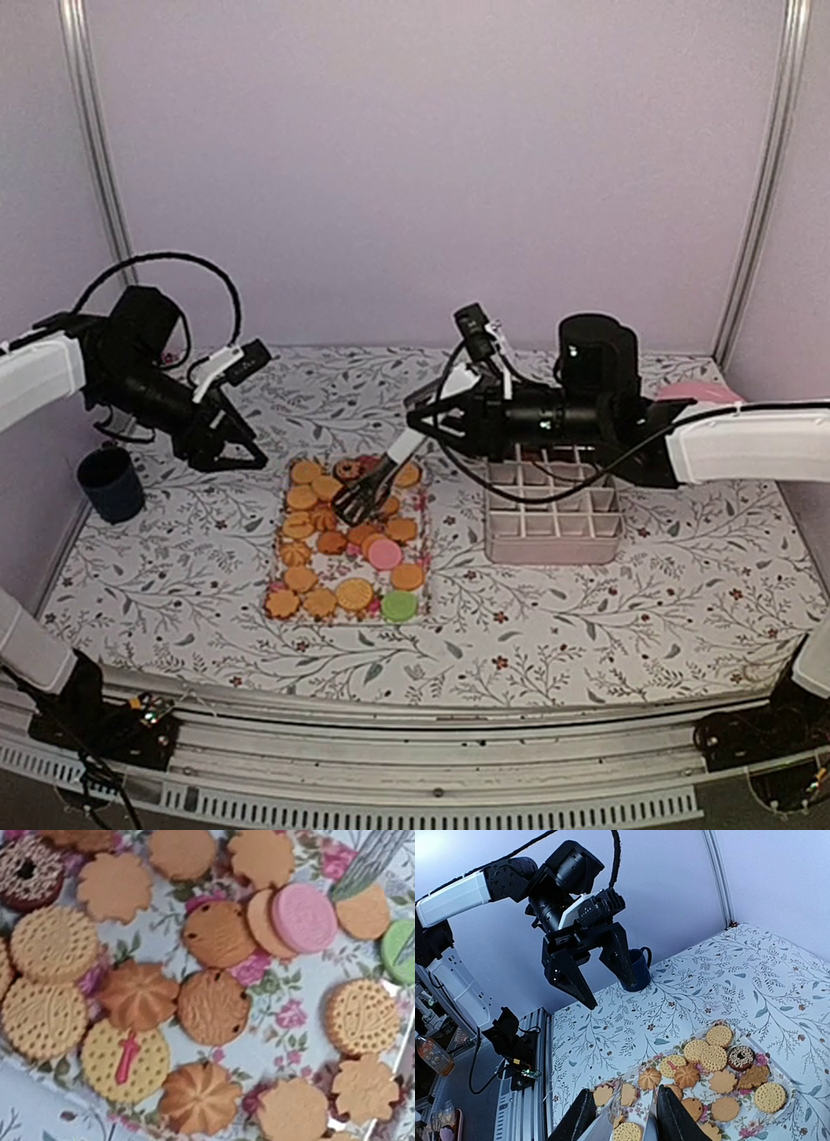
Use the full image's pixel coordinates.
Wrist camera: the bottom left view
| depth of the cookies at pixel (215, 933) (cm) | 28.5 |
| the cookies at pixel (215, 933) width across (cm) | 3.5 |
